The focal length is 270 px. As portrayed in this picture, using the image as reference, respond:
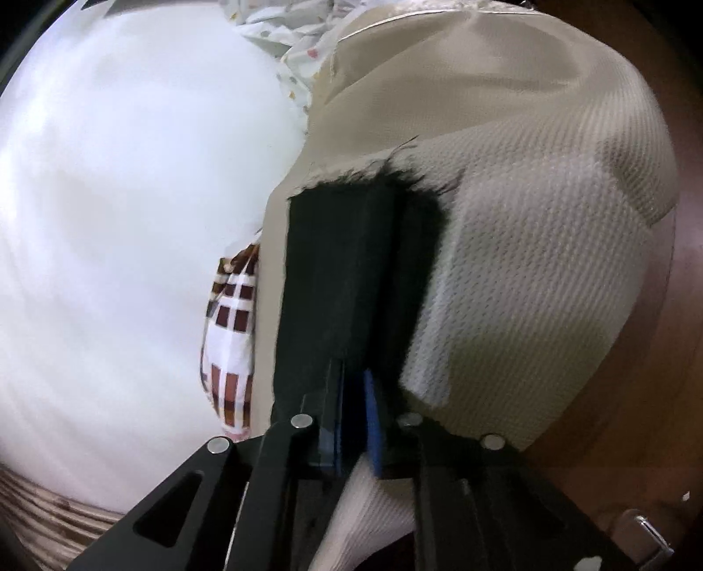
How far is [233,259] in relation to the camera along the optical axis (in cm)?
63.9

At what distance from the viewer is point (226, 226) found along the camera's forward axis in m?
0.668

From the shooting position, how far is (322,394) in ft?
0.314

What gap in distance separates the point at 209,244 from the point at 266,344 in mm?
377

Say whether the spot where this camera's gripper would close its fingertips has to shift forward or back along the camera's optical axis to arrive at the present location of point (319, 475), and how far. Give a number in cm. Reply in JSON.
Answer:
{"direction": "back", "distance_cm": 6.4}

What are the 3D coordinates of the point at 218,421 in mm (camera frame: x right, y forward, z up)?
(-504, 852, -473)

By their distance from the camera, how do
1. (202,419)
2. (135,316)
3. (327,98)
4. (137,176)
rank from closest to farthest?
(327,98)
(137,176)
(135,316)
(202,419)

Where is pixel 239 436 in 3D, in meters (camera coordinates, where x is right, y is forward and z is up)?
(-0.317, 0.641, -0.396)

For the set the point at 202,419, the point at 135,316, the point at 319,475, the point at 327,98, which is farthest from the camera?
the point at 202,419

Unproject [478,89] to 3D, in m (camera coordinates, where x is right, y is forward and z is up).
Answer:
(0.103, 0.154, 0.168)

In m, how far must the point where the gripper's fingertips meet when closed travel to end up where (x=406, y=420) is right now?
0.053

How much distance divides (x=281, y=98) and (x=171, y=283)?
0.611m

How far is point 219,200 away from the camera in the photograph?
638 mm

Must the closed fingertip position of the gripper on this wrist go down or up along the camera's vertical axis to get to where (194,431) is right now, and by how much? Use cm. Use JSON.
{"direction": "down", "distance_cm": 49.5}

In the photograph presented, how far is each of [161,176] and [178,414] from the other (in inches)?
31.89

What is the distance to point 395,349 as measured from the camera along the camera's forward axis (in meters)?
0.112

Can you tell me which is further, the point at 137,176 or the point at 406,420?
the point at 137,176

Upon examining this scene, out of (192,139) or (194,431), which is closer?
(192,139)

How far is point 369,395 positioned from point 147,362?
915 mm

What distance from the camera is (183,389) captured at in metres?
0.763

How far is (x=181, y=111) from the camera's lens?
499 mm

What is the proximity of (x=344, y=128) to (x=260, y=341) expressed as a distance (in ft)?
1.444

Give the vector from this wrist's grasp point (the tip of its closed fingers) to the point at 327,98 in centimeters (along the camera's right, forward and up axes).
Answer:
(-4.3, 24.3, 37.2)

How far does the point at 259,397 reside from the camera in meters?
0.539

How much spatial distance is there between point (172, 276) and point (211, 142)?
388 millimetres

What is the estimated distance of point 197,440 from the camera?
0.842 meters
